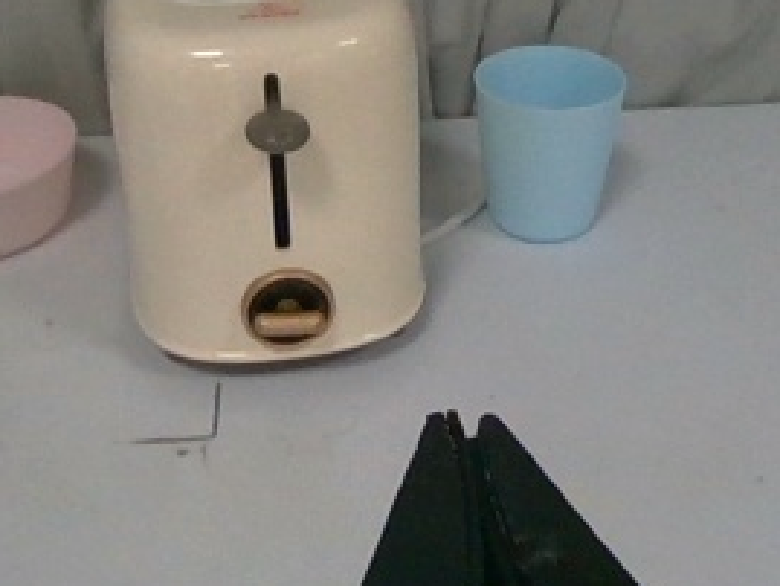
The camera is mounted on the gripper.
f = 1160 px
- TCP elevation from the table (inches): 10.5
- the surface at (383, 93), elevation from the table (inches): 5.3
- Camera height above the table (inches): 13.3
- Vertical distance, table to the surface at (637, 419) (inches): 0.0
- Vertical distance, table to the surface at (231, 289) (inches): 2.2
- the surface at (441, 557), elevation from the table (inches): 10.8
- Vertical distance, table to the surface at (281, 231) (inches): 3.3
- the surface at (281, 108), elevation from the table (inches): 5.4
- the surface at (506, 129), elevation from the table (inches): 2.6
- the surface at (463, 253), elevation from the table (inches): 0.0
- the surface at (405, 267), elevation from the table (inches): 1.9
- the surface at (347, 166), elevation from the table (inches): 4.2
